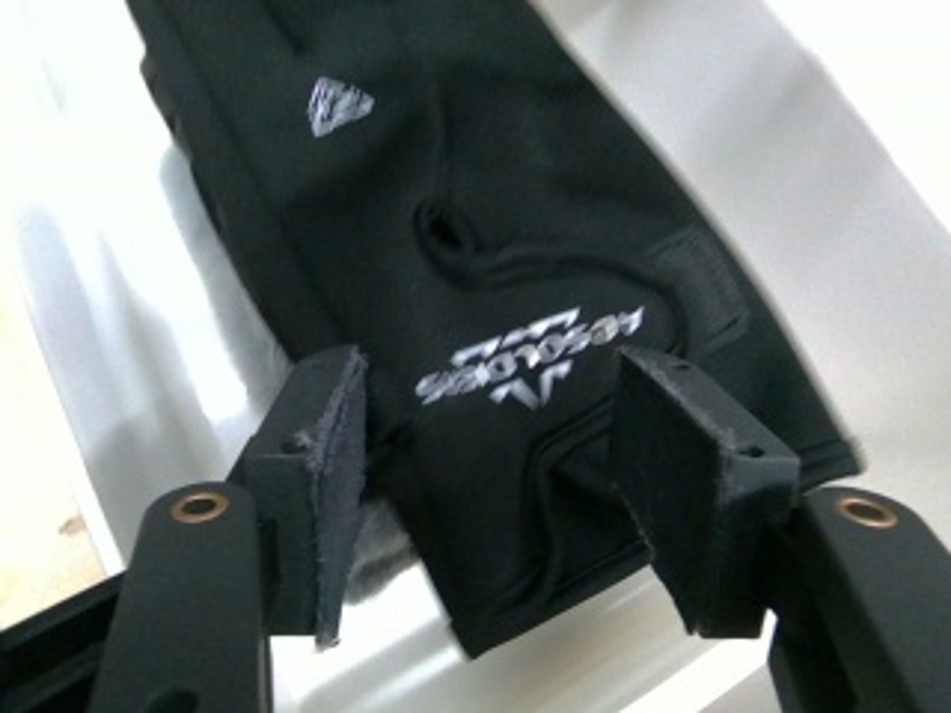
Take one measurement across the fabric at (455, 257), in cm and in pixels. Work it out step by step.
Real size ≈ 9.3 cm
Opposite edges: (294, 355), (643, 144)
Size in the image = √((643 - 294)² + (355 - 144)²) = 408 px
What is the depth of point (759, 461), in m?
0.068
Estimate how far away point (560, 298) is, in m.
0.128
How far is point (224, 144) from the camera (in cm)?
14.7
